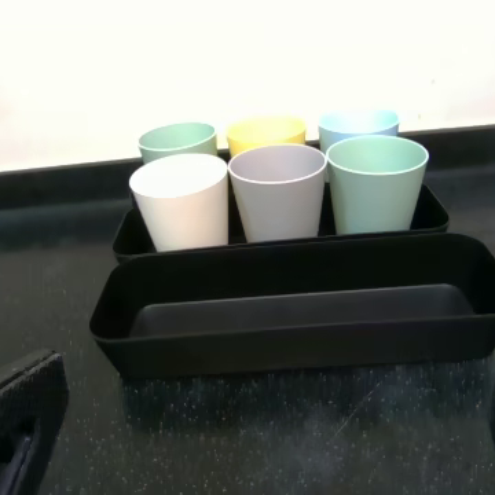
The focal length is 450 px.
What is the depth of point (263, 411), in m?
0.265
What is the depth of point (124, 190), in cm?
53.5
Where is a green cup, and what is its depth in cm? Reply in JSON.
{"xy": [376, 162], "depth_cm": 38.5}
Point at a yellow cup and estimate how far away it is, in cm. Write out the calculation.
Location: (259, 131)
Edges: (227, 140), (304, 126)
Size in the image = √((304 − 227)² + (140 − 126)²) = 78 px
Physical size ≈ 7.9 cm
Depth = focal length × physical size ÷ size in the image = 450 × 7.9 ÷ 78 = 45.6 cm
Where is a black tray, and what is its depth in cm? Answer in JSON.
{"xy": [406, 297], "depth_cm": 33.7}
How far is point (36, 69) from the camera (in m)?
0.491
